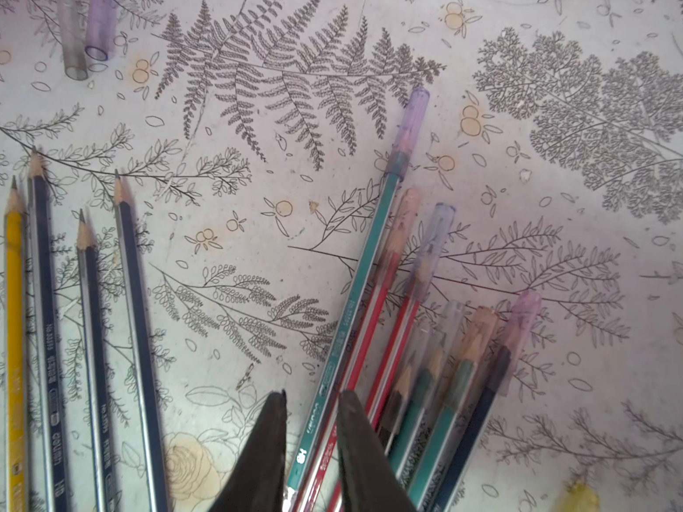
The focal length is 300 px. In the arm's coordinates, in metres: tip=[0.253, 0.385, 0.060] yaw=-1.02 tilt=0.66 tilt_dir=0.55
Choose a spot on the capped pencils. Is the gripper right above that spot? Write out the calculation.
Capped pencils: at (354, 304)
Going straight down, the gripper lands at: (312, 379)
Offset right in the image ≈ 0.019 m
Offset up in the image ≈ 0.033 m
Image right, in the arm's axes = (cos(yaw), sin(yaw)) = (cos(-1.02), sin(-1.02)) = (0.523, -0.852)
Image up, in the arm's axes = (-sin(yaw), cos(yaw)) = (0.852, 0.523)
Move = offset right × image right + offset up × image up = 0.019 × (0.523, -0.852) + 0.033 × (0.852, 0.523) = (0.038, 0.001) m
Target = tip + move = (0.253, 0.385) + (0.038, 0.001) = (0.291, 0.386) m
Distance to move = √(0.038² + 0.001²) = 0.038 m
Lined up (within 0.02 m)? 0.038 ≥ 0.02, so no
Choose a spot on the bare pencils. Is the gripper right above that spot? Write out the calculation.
Bare pencils: at (47, 304)
Going straight down, the gripper lands at: (312, 379)
Offset right in the image ≈ -0.127 m
Offset up in the image ≈ 0.032 m
Image right, in the arm's axes = (cos(yaw), sin(yaw)) = (cos(-1.02), sin(-1.02)) = (0.523, -0.852)
Image up, in the arm's axes = (-sin(yaw), cos(yaw)) = (0.852, 0.523)
Move = offset right × image right + offset up × image up = -0.127 × (0.523, -0.852) + 0.032 × (0.852, 0.523) = (-0.039, 0.125) m
Target = tip + move = (0.253, 0.385) + (-0.039, 0.125) = (0.214, 0.510) m
Distance to move = √((-0.039)² + 0.125²) = 0.131 m
Lined up (within 0.02 m)? 0.131 ≥ 0.02, so no
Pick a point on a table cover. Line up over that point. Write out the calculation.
Table cover: at (555, 419)
Going straight down, the gripper lands at: (312, 379)
Offset right in the image ≈ 0.115 m
Offset up in the image ≈ -0.017 m
Image right, in the arm's axes = (cos(yaw), sin(yaw)) = (cos(-1.02), sin(-1.02)) = (0.523, -0.852)
Image up, in the arm's axes = (-sin(yaw), cos(yaw)) = (0.852, 0.523)
Move = offset right × image right + offset up × image up = 0.115 × (0.523, -0.852) + (-0.017) × (0.852, 0.523) = (0.046, -0.107) m
Target = tip + move = (0.253, 0.385) + (0.046, -0.107) = (0.299, 0.278) m
Distance to move = √(0.046² + (-0.107)²) = 0.116 m
Lined up before moving (within 0.02 m)? 0.116 ≥ 0.02, so no
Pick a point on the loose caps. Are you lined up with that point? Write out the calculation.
Loose caps: at (74, 36)
Going straight down, the gripper lands at: (312, 379)
Offset right in the image ≈ -0.134 m
Offset up in the image ≈ 0.169 m
Image right, in the arm's axes = (cos(yaw), sin(yaw)) = (cos(-1.02), sin(-1.02)) = (0.523, -0.852)
Image up, in the arm's axes = (-sin(yaw), cos(yaw)) = (0.852, 0.523)
Move = offset right × image right + offset up × image up = -0.134 × (0.523, -0.852) + 0.169 × (0.852, 0.523) = (0.074, 0.203) m
Target = tip + move = (0.253, 0.385) + (0.074, 0.203) = (0.327, 0.588) m
Distance to move = √(0.074² + 0.203²) = 0.216 m
Lined up (within 0.02 m)? 0.216 ≥ 0.02, so no
